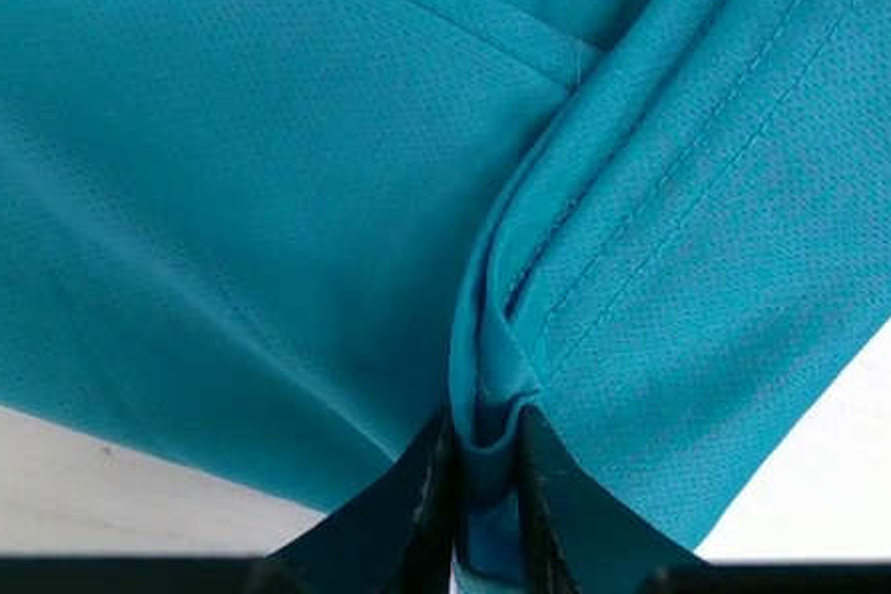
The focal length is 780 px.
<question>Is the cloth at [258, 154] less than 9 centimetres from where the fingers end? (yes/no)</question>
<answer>yes</answer>
